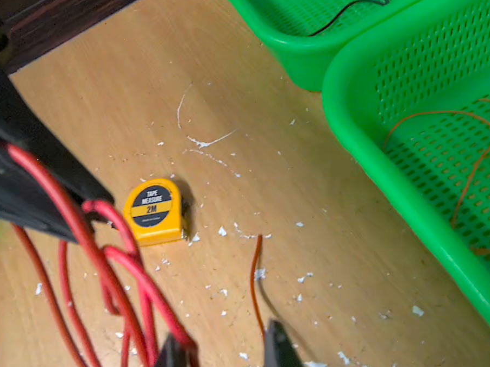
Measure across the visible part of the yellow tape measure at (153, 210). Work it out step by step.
Real size ~ 5.8 cm
Edge pixels: (148, 181), (160, 243)
Size in the image = sqrt((160 - 148)**2 + (243 - 181)**2) = 63 px
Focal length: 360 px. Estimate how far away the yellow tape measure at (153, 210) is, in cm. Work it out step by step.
Distance from the camera = focal length * real size / size in the image = 360 * 5.8 / 63 = 33.1 cm
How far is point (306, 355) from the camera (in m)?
0.265
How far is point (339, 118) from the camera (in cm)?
25.5
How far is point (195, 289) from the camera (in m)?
0.312
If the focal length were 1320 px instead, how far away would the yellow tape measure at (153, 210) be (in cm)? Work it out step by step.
Distance from the camera = focal length * real size / size in the image = 1320 * 5.8 / 63 = 121.5 cm
